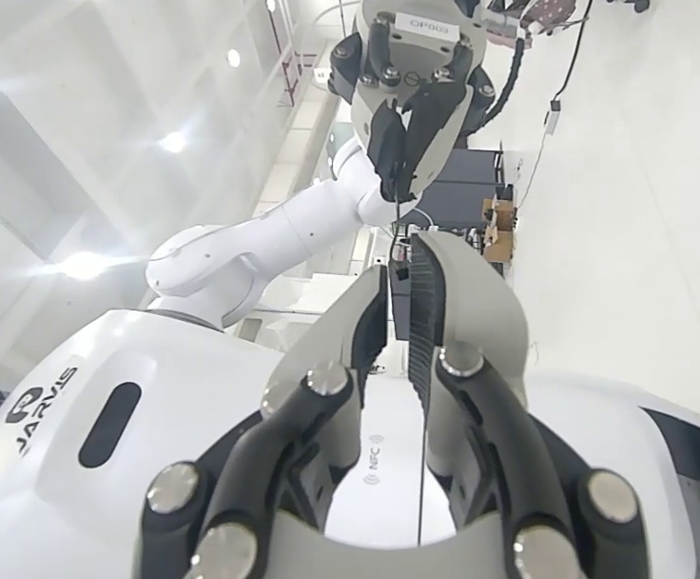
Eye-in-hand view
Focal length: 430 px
Q1. Depth of the spot at pixel [44, 138] from the viewer?
(1) 15 ft (2) 7 ft (3) 4 ft (4) 30 ft
A1. 1

Q2. Depth difference? the spot at pixel [628, 38] vs. the spot at pixel [557, 464].
(1) 6 ft (2) 3 ft
A2. 1

Q3. Need to know the nearer one: the spot at pixel [612, 311] or the spot at pixel [343, 452].
(1) the spot at pixel [343, 452] (2) the spot at pixel [612, 311]
A3. 1

Q4. Could you estimate how far the spot at pixel [601, 24] is from the camera?
(1) 3 ft (2) 7 ft (3) 15 ft
A4. 2

Q5. Estimate how far the spot at pixel [584, 102] lies from the spot at pixel [44, 138] in the physical scene.
(1) 16 ft (2) 8 ft (3) 11 ft (4) 5 ft
A5. 1

Q6. Please report the distance between the lens and the spot at pixel [584, 102].
(1) 8 ft (2) 14 ft (3) 3 ft (4) 5 ft
A6. 1

Q7. Straight-line distance, the spot at pixel [601, 24] to the spot at pixel [343, 452]?
(1) 10 ft (2) 21 ft
A7. 1

